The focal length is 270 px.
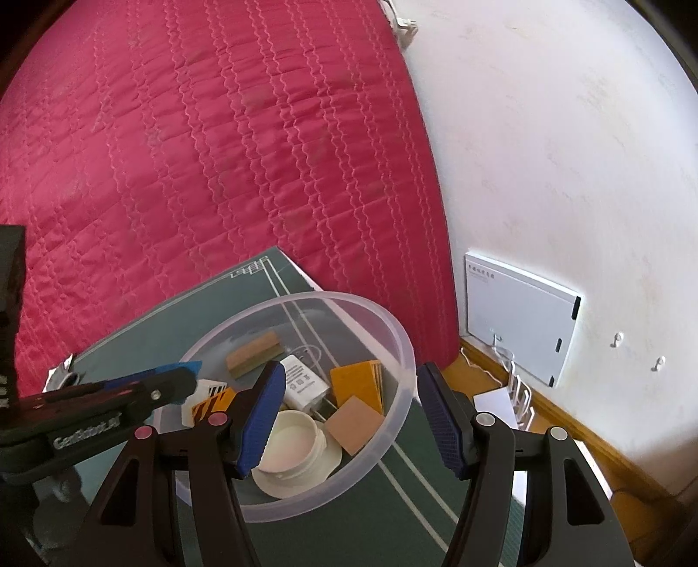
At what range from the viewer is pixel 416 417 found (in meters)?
0.169

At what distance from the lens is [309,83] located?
0.480 m

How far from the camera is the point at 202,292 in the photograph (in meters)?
0.481

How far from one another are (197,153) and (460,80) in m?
0.645

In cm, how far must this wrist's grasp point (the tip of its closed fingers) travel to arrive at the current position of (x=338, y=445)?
6.3

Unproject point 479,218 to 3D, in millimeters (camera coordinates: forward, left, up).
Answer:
(679, -368, 218)

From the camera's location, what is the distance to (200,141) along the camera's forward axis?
1.442 feet

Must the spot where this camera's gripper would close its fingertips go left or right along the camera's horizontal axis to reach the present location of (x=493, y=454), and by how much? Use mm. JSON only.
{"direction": "right", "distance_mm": 39}

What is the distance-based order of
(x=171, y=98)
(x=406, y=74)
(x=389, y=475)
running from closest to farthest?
(x=389, y=475)
(x=171, y=98)
(x=406, y=74)

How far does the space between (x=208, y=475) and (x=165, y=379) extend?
0.357 ft

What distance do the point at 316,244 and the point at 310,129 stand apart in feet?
0.917

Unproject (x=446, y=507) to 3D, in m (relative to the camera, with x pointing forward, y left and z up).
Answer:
(0.108, -0.054, -0.119)

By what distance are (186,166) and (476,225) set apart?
76.2 centimetres

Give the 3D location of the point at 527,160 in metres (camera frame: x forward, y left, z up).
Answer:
(0.453, -0.401, 0.305)

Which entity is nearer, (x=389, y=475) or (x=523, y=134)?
(x=389, y=475)

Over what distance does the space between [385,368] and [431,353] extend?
2.637ft

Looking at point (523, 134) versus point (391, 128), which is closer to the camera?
point (523, 134)

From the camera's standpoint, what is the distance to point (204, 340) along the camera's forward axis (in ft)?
0.836

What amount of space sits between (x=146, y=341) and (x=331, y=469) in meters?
0.419

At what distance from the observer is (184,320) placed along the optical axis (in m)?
0.395

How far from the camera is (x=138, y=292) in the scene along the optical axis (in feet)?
1.576

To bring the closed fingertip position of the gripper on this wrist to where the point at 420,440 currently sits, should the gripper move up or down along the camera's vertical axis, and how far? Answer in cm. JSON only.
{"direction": "down", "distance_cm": 5.8}

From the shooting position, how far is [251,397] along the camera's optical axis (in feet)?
0.283

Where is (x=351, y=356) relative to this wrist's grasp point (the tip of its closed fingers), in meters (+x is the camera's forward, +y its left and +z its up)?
(0.107, -0.001, -0.018)

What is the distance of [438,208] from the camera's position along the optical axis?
75.2 centimetres

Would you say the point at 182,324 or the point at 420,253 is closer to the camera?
the point at 182,324

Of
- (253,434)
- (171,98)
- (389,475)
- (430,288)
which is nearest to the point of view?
(253,434)
